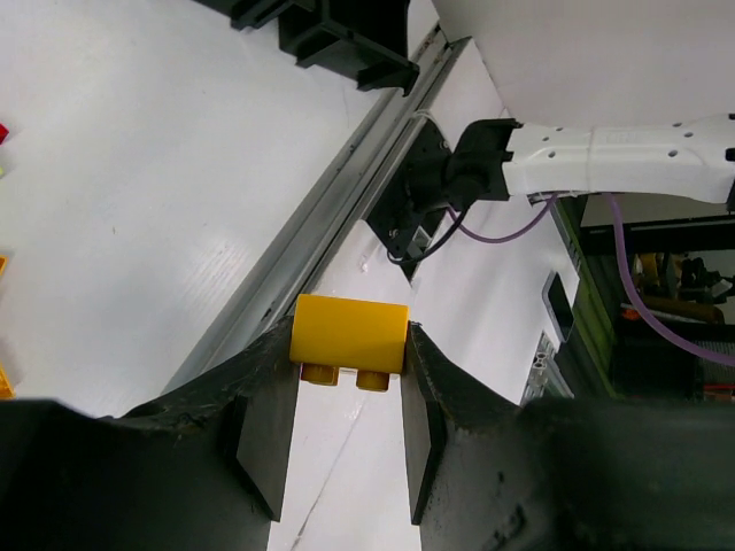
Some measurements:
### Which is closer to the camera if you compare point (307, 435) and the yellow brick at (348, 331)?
yellow brick at (348, 331)

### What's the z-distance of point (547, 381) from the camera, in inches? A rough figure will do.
35

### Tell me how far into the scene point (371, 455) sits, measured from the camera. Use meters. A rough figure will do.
0.54

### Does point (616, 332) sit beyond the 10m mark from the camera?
no

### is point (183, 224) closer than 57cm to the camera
yes

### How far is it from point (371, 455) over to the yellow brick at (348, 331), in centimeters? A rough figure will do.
46

